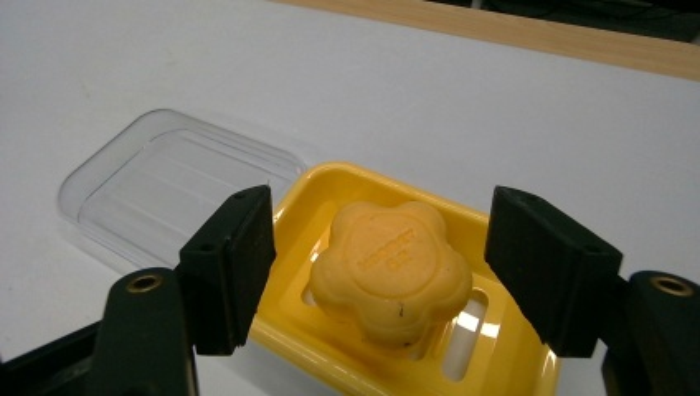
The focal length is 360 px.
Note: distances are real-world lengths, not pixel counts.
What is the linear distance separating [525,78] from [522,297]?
0.235 metres

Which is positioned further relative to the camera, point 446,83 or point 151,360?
point 446,83

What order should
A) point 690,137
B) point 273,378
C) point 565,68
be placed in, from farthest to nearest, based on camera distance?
point 565,68 → point 690,137 → point 273,378

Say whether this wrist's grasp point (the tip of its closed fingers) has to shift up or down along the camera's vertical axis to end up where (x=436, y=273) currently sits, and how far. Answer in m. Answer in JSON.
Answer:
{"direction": "down", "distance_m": 0.020}

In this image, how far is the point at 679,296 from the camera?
6.2cm

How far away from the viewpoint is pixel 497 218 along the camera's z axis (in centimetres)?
9.6

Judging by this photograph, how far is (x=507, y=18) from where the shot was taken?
1.113 feet

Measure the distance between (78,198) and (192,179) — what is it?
7.3 centimetres

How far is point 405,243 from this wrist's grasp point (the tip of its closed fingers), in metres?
0.034

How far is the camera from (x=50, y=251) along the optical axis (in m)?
0.204

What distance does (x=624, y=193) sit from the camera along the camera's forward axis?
0.206 meters

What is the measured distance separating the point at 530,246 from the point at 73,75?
37.3 cm

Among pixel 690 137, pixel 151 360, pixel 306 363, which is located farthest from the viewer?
pixel 690 137

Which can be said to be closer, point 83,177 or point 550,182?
point 550,182

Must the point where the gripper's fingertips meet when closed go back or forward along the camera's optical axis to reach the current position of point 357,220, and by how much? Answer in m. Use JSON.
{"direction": "forward", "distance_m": 0.039}

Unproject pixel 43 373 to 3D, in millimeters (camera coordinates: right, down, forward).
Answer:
(-51, 29, 59)

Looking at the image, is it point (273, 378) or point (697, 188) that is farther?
point (697, 188)

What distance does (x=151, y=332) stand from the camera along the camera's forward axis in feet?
0.182

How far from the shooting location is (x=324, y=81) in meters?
0.279

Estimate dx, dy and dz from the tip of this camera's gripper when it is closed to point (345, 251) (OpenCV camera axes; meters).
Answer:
(-0.010, 0.013, 0.030)

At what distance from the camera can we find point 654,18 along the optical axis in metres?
1.305

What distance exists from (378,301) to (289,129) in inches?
6.17

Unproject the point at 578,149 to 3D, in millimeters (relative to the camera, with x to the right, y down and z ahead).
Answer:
(146, -32, 226)

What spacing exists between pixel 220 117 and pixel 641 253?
27.2 centimetres

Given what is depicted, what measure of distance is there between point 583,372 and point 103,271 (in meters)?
0.243

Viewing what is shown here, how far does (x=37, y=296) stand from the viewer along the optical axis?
18.9 centimetres

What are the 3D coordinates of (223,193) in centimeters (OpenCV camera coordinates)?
(-7.7, -0.3, 22.1)
